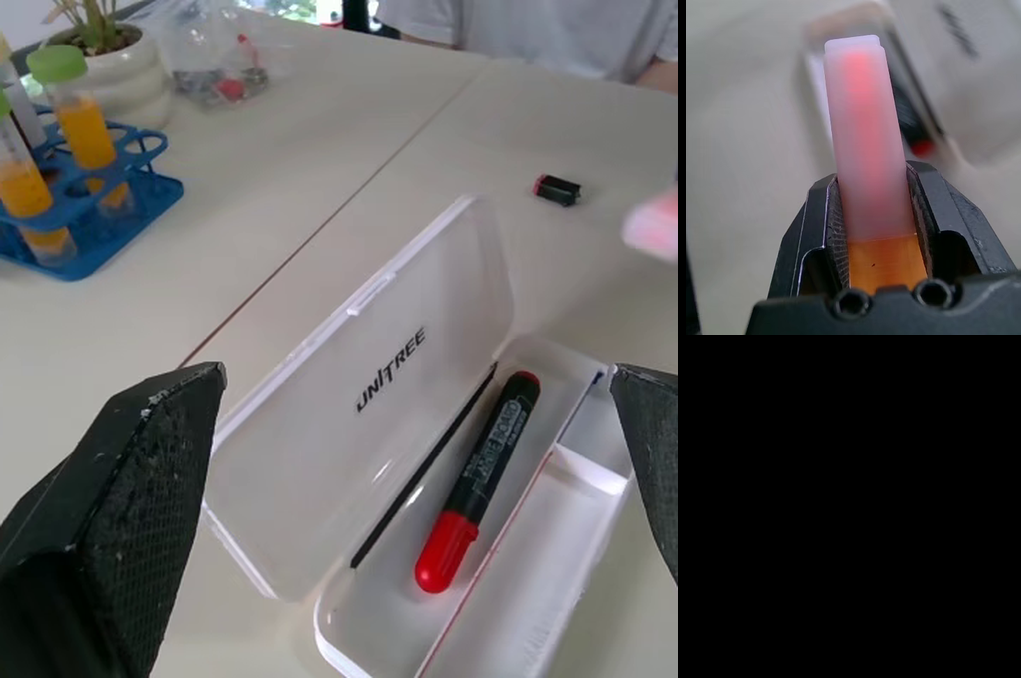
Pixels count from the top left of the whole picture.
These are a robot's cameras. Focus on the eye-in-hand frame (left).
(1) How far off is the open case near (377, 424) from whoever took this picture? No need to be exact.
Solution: 247 millimetres
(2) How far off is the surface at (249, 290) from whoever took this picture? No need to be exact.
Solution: 375 millimetres
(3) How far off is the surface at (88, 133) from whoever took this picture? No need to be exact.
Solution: 399 millimetres
